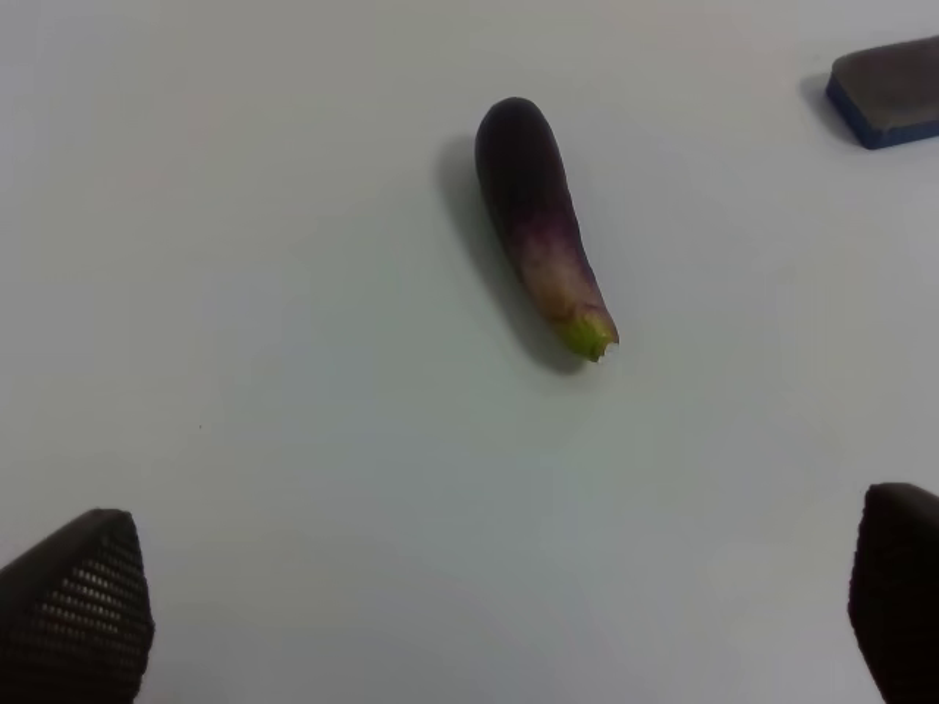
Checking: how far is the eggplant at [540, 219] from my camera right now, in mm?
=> About 416 millimetres
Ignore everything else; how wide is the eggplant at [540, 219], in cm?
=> About 3.7 centimetres
